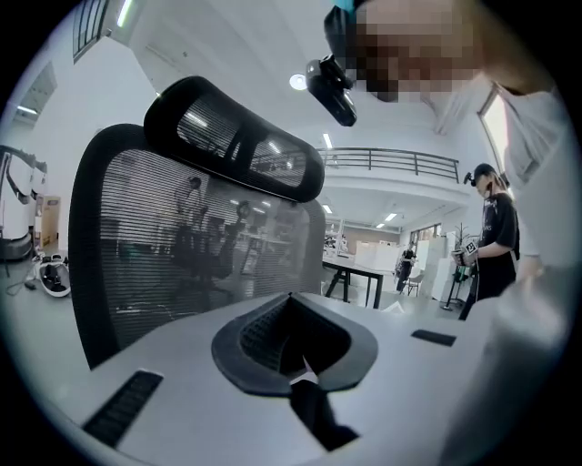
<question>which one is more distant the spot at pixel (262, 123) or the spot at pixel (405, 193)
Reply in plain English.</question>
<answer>The spot at pixel (405, 193) is deeper.</answer>
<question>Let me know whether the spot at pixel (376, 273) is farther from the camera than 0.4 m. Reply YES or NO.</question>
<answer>YES</answer>
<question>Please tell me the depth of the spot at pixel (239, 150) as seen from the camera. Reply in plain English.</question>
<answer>Its depth is about 0.208 m.</answer>
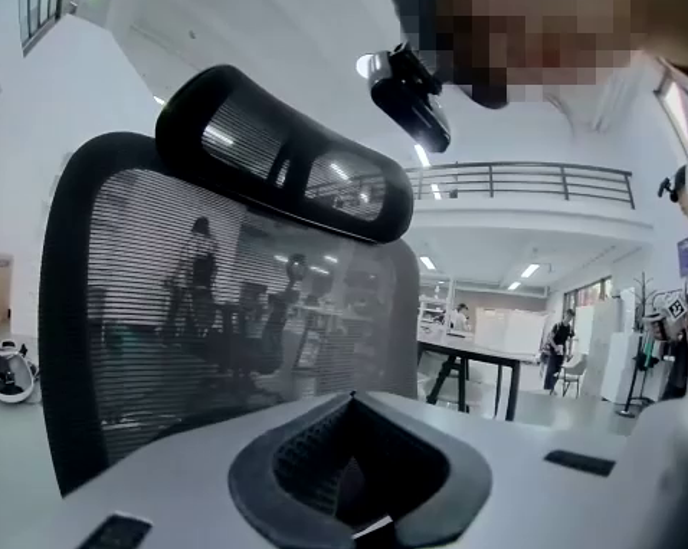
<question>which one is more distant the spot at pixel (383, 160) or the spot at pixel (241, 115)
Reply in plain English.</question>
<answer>The spot at pixel (383, 160) is deeper.</answer>
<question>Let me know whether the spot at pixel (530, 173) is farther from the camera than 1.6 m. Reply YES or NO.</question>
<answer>YES</answer>
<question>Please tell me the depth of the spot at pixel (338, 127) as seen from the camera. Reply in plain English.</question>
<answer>Its depth is about 5.049 m.</answer>
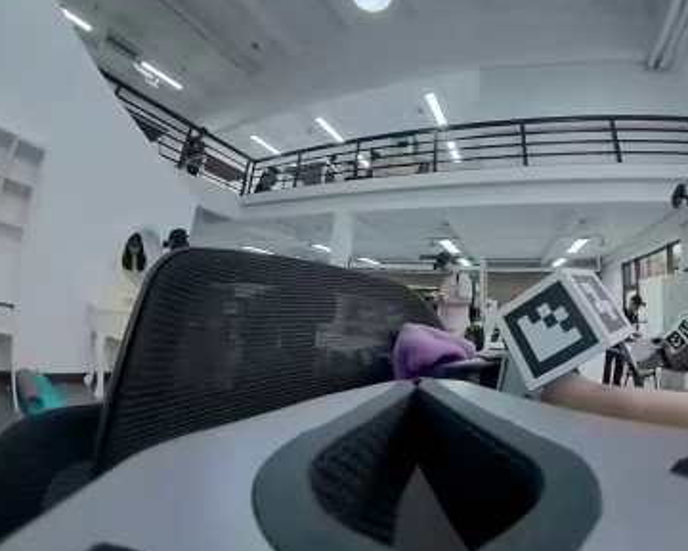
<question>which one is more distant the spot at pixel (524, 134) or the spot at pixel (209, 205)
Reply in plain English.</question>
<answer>The spot at pixel (209, 205) is deeper.</answer>
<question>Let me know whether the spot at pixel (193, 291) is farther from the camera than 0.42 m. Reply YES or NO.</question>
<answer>NO</answer>
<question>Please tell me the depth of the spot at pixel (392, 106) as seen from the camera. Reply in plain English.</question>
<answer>Its depth is about 5.473 m.</answer>
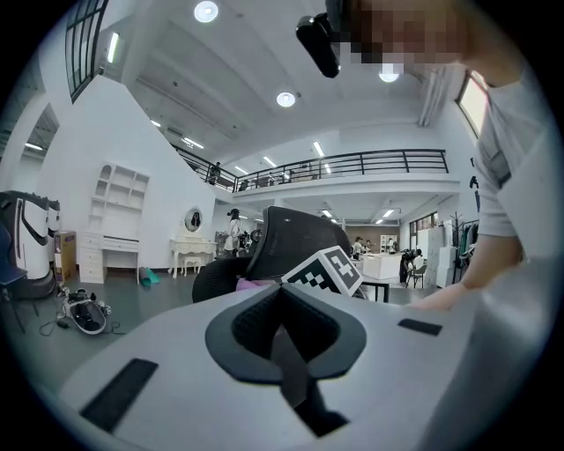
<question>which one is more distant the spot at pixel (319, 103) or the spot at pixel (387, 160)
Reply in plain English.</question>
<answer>The spot at pixel (319, 103) is deeper.</answer>
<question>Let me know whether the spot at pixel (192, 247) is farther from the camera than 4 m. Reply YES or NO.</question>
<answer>NO</answer>
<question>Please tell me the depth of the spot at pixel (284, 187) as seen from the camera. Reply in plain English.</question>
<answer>Its depth is about 4.081 m.</answer>
